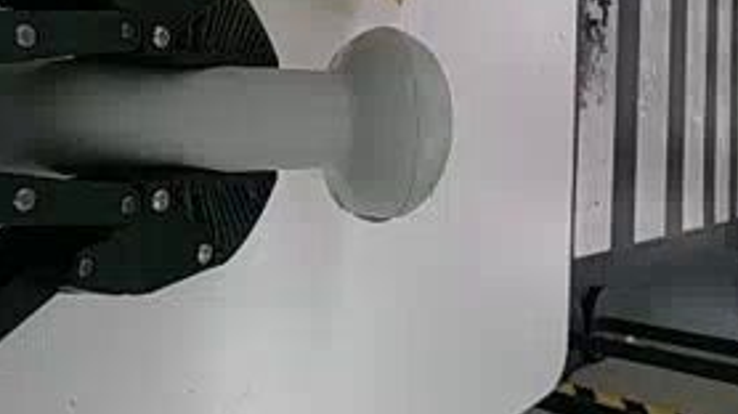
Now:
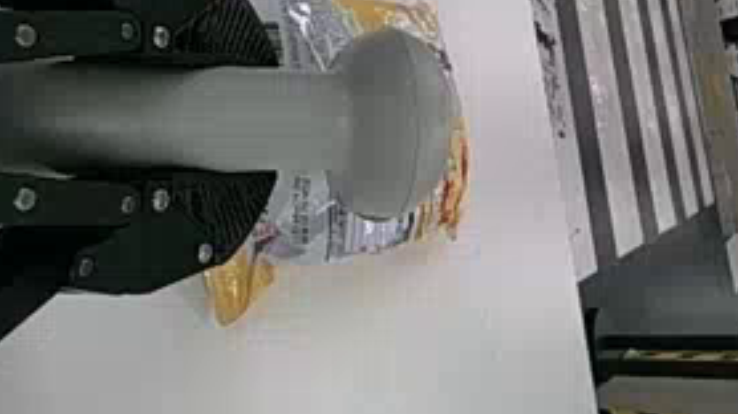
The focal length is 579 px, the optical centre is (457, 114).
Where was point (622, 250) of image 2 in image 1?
[640, 237]
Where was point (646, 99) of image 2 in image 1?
[697, 91]
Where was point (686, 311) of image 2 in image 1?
[695, 317]
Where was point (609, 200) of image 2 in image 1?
[636, 184]
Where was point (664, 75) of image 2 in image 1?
[721, 73]
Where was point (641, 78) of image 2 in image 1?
[695, 68]
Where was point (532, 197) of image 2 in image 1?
[535, 44]
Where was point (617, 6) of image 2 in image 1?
out of view
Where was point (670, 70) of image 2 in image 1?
[728, 69]
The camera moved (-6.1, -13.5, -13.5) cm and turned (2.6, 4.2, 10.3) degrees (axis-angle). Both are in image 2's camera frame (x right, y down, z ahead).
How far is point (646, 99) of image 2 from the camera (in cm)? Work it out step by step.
Match in image 1: (697, 91)
Lens distortion: small
Without the rotation = (697, 91) rotated by (-2.6, -4.2, -10.3) degrees = (643, 80)
Parallax in y = 80 - 99 = -19 px
Pixels from centre = 80 - 114 = -34 px
Depth = (focal length * move down - pixels from centre * move ahead) / parallax = (579 * (-13.5) - (-34) * (-13.5)) / (-19) = (-7816.5 - 459) / (-19) = -8275.5 / (-19) = 435.6 cm
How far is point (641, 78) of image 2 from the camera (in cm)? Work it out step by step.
Match in image 1: (695, 68)
Lens distortion: small
Without the rotation = (695, 68) rotated by (-2.6, -4.2, -10.3) degrees = (637, 58)
Parallax in y = 58 - 78 = -20 px
Pixels from centre = 58 - 114 = -56 px
Depth = (focal length * move down - pixels from centre * move ahead) / parallax = (579 * (-13.5) - (-56) * (-13.5)) / (-20) = (-7816.5 - 756) / (-20) = -8572.5 / (-20) = 428.6 cm
